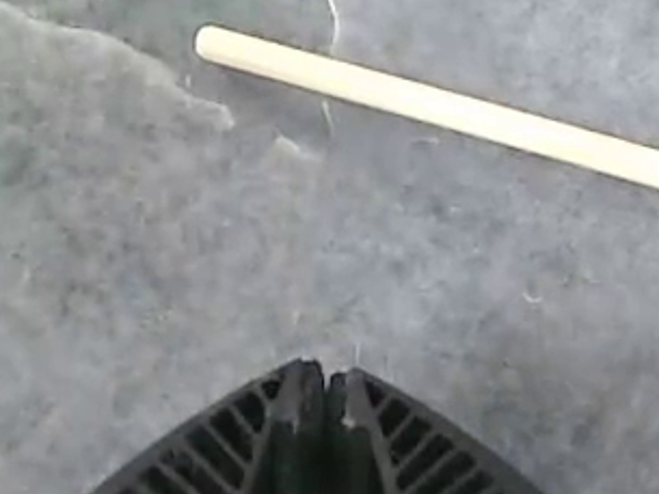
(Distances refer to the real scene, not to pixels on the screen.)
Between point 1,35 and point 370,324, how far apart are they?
8.3cm

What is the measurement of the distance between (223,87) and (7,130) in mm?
39

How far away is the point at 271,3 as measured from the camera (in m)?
0.17

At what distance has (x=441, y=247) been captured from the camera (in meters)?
0.16

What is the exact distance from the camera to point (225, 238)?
0.16m

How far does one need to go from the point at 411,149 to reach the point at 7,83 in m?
0.07

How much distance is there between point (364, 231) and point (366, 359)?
0.068ft

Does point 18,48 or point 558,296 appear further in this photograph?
point 18,48

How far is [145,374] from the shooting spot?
16.2 cm

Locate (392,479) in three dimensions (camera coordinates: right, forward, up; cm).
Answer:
(0.7, 10.5, -2.5)

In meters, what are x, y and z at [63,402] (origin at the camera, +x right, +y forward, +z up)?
(-0.044, 0.164, -0.025)

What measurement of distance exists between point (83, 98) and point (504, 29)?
0.07 meters

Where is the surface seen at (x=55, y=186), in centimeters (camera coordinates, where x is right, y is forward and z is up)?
(-4.7, 17.0, 1.0)

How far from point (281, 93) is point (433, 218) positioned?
33mm

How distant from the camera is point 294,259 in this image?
16.1 centimetres

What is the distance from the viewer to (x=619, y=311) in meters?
0.15

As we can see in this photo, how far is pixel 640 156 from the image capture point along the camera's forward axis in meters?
0.15

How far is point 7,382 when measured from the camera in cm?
16.6

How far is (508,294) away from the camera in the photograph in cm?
15.4
